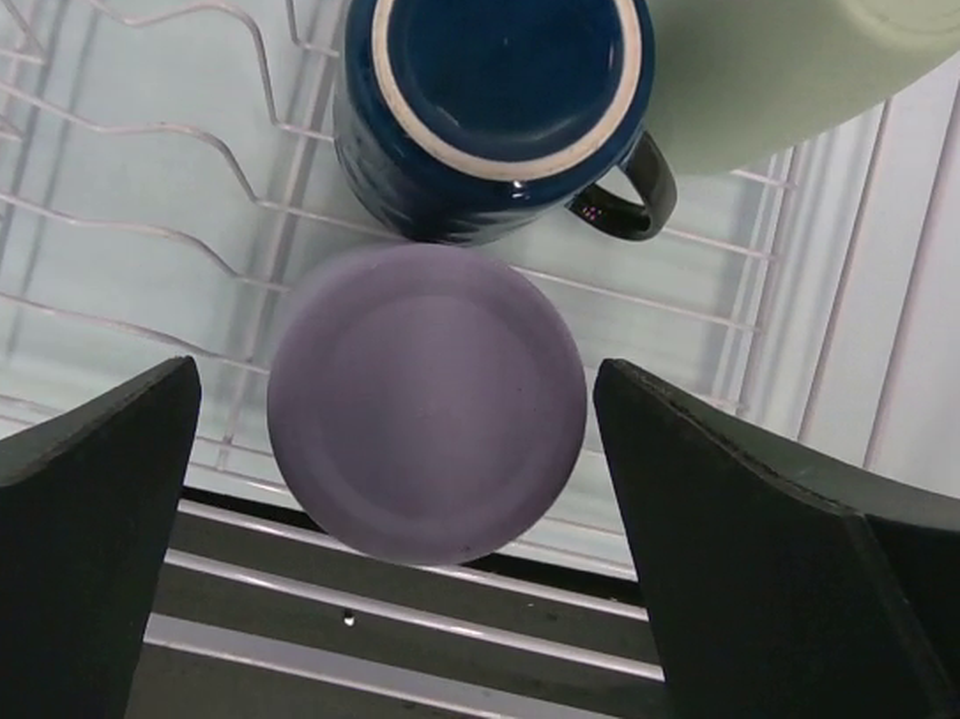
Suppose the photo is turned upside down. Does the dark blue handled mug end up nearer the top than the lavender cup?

no

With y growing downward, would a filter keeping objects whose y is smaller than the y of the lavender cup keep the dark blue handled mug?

yes

